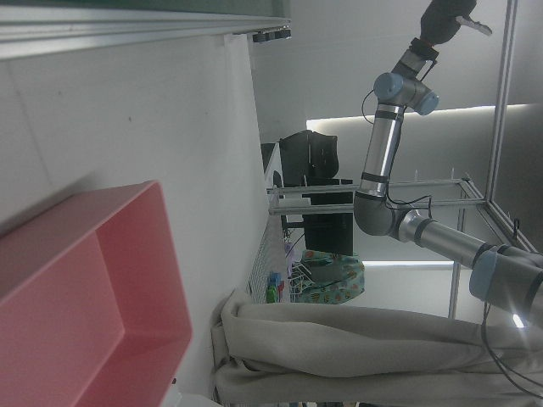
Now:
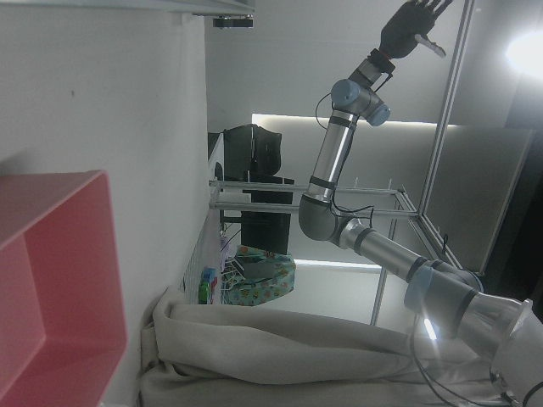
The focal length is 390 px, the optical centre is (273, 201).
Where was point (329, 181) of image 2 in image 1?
[381, 175]
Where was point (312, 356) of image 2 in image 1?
[377, 349]
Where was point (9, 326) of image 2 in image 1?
[93, 320]
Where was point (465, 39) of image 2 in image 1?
[514, 12]
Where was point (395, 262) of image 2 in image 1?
[459, 250]
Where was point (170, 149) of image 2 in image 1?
[224, 161]
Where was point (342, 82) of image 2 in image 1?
[383, 76]
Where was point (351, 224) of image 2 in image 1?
[409, 216]
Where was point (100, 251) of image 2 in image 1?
[161, 251]
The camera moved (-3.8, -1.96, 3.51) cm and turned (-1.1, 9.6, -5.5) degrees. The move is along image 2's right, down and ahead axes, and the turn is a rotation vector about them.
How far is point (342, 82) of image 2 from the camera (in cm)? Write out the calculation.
In image 1: (383, 76)
Lens distortion: small
With the camera's turn undone = (383, 76) rotated by (1.1, -9.6, 5.5) degrees = (327, 80)
Disparity in x = 327 - 342 = -15 px
Pixels from centre = 327 - 273 = 54 px
Depth = (focal length * move right - pixels from centre * move ahead) / disparity = (390 * (-3.8) - 54 * 3.51) / (-15) = (-1482 - 189.54) / (-15) = -1671.54 / (-15) = 111.4 cm
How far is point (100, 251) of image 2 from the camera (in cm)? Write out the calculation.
In image 1: (161, 251)
Lens distortion: small
With the camera's turn undone = (161, 251) rotated by (1.1, -9.6, 5.5) degrees = (82, 232)
Disparity in y = 232 - 251 = -19 px
Pixels from centre = 232 - 201 = 31 px
Depth = (focal length * move down - pixels from centre * move ahead) / disparity = (390 * (-1.96) - 31 * 3.51) / (-19) = (-764.4 - 108.81) / (-19) = -873.21 / (-19) = 46.0 cm
